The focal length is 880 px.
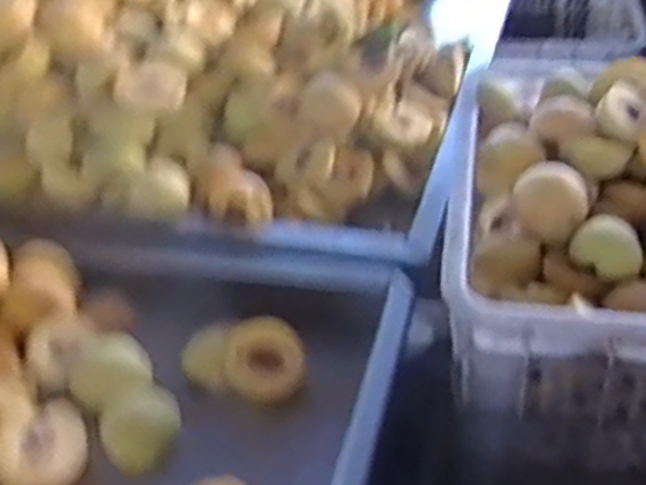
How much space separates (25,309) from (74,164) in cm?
15.1

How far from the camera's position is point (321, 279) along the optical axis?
791 mm

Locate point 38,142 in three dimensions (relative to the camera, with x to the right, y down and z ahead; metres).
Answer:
(-0.275, -0.099, 0.926)

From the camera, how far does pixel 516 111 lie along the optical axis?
845mm

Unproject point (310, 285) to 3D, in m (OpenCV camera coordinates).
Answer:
(-0.009, 0.038, 0.783)

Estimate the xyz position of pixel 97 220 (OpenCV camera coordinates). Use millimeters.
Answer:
(-207, -21, 873)

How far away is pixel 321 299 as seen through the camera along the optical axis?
0.780m

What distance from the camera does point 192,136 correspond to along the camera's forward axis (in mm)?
918

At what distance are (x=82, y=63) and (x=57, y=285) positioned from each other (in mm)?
243

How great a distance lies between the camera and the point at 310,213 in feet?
2.951

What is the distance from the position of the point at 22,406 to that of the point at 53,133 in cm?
30.5

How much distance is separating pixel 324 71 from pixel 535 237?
35.1 cm

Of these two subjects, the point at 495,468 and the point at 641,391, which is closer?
the point at 641,391

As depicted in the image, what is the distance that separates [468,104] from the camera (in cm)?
84.0

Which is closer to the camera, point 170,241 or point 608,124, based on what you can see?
point 608,124

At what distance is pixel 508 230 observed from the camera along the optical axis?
736 mm

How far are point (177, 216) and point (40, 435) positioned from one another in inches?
9.77

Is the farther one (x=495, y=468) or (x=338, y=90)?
(x=338, y=90)

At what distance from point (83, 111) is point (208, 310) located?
0.875 ft

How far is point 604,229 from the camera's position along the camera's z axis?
2.224 ft

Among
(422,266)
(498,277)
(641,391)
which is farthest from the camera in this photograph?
(422,266)

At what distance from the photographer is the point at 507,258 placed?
0.711m

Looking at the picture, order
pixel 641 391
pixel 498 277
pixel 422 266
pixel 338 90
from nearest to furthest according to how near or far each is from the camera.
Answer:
pixel 641 391, pixel 498 277, pixel 422 266, pixel 338 90
